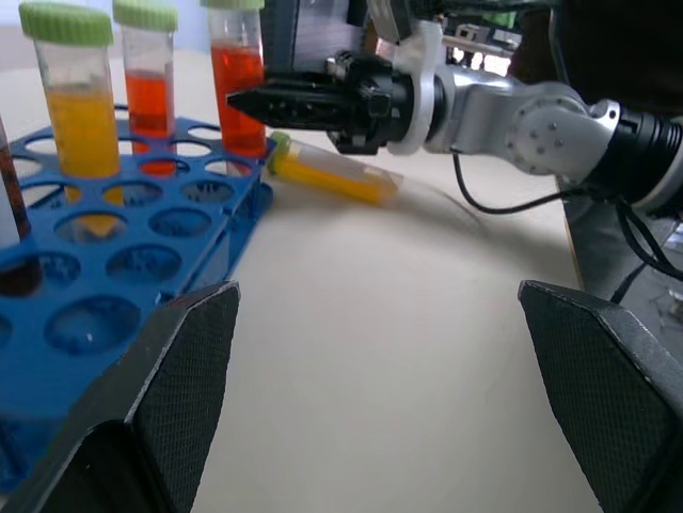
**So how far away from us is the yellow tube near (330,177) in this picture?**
35.5 centimetres

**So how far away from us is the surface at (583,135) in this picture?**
28.8 centimetres

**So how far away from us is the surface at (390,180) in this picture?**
35.2 centimetres

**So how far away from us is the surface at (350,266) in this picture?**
27.5 centimetres

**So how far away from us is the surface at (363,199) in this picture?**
35.6 centimetres

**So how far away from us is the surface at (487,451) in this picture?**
18.0 centimetres

